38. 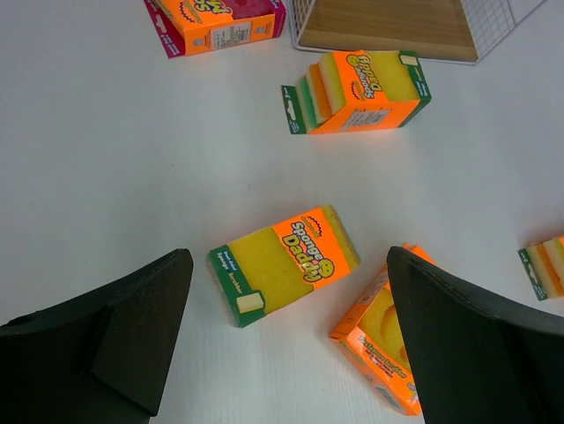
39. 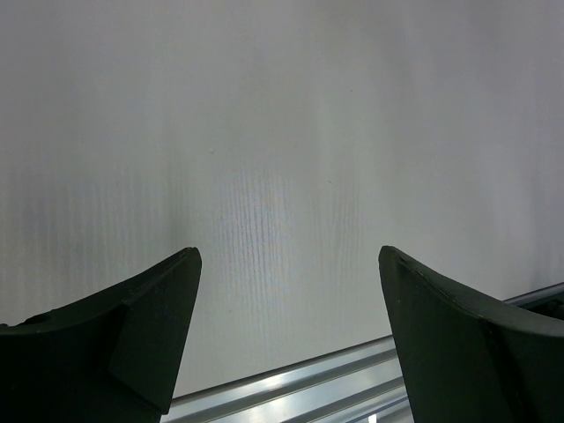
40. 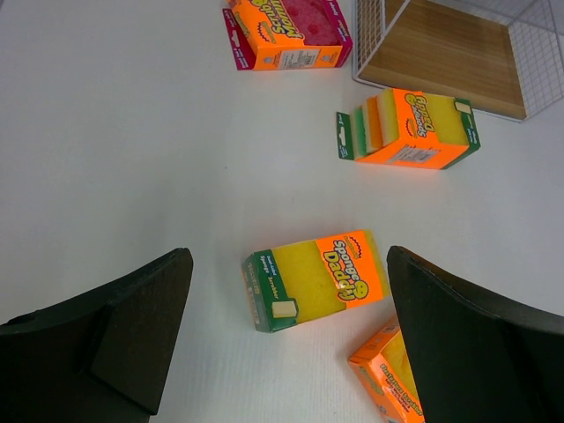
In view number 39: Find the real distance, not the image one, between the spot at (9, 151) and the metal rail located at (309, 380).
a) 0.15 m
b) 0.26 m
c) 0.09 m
b

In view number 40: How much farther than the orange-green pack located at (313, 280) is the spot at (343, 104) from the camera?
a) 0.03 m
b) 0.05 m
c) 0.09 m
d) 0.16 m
d

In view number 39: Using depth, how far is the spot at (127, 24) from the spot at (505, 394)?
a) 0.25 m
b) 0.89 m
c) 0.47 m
a

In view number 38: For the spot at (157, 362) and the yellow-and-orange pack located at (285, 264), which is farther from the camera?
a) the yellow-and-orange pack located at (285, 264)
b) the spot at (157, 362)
a

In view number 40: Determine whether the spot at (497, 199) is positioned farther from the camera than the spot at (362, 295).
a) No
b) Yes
b

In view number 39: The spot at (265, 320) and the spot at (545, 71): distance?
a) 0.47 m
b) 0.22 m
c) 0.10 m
a

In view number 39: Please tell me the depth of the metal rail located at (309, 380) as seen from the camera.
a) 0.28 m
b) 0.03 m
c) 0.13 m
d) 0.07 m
a

